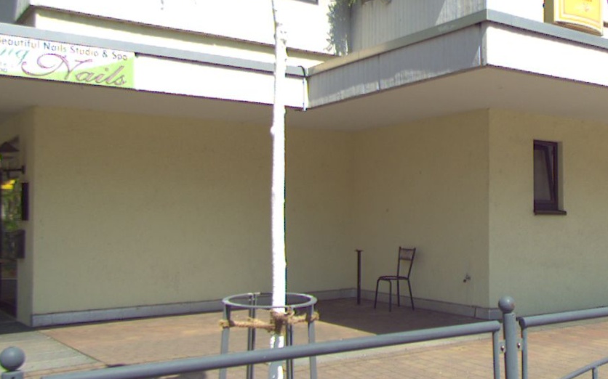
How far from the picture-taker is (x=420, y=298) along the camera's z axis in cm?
1031

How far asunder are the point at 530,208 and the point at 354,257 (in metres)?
3.24

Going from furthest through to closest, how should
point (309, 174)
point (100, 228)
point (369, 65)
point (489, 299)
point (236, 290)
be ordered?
point (309, 174), point (236, 290), point (100, 228), point (489, 299), point (369, 65)

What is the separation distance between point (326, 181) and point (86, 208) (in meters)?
3.65

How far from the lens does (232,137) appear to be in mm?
10829

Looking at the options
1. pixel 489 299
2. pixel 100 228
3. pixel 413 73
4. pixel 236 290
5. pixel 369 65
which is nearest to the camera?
pixel 413 73

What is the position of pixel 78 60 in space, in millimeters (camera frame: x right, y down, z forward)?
(-2228, -1245, 7669)

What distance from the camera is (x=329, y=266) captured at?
11.6 metres

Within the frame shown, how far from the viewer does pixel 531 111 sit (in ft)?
31.4

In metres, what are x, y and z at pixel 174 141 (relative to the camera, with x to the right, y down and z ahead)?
(-1.76, -0.64, 10.38)

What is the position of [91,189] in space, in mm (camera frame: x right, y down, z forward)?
(-2698, -3, 9776)

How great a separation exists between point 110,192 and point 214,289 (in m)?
1.93

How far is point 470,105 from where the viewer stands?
916 cm

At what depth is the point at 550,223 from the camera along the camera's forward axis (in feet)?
31.9

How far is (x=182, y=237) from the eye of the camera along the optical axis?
10.4m

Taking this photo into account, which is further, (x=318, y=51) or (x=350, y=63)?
(x=318, y=51)

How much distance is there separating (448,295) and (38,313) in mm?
5234

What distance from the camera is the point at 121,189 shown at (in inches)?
393

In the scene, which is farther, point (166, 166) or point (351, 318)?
point (166, 166)

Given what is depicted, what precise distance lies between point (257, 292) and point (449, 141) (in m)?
3.58

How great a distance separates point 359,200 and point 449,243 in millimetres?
2274

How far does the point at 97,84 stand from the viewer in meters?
7.80

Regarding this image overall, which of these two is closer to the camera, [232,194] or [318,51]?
[232,194]
